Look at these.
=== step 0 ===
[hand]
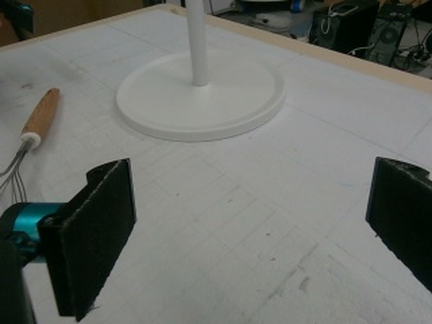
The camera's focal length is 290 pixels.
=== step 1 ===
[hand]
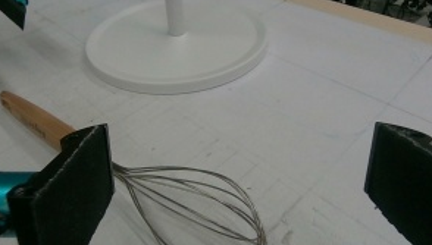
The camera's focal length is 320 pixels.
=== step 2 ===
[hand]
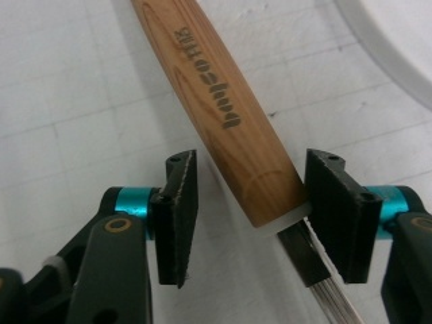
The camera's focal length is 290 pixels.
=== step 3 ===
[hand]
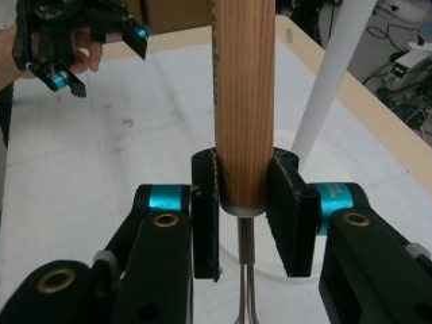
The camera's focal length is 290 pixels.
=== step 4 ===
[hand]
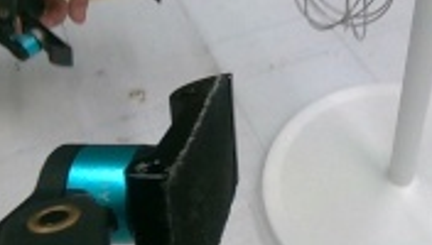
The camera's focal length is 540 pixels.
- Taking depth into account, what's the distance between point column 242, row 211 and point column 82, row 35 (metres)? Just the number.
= 0.289
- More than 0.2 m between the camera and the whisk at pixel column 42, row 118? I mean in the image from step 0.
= Yes.
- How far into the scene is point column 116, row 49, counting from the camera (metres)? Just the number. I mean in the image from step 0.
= 0.495
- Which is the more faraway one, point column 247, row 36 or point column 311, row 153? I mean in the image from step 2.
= point column 247, row 36
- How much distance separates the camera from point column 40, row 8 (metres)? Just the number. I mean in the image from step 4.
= 0.388
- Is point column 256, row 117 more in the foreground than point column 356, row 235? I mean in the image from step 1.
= No.
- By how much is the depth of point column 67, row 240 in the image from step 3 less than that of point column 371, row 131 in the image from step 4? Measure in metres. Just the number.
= 0.102
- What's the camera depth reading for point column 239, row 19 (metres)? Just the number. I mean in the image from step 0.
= 2.596
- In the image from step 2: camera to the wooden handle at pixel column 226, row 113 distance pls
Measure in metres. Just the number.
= 0.089
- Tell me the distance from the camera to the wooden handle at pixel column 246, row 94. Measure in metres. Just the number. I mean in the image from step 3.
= 0.080
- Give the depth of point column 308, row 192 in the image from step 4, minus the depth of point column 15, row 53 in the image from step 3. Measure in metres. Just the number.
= 0.108
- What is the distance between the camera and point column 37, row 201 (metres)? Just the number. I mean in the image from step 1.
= 0.060
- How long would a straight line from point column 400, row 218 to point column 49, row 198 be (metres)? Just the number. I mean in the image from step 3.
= 0.424
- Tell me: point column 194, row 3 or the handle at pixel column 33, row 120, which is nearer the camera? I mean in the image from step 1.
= handle at pixel column 33, row 120
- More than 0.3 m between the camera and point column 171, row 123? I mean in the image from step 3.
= Yes.
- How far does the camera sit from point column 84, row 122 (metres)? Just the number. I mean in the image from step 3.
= 0.440
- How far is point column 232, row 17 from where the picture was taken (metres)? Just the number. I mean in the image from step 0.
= 2.661
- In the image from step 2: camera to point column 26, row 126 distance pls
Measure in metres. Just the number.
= 0.113
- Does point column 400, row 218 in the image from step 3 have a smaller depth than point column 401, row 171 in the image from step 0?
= No.
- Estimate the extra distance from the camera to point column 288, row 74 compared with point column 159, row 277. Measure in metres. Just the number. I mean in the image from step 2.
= 0.044
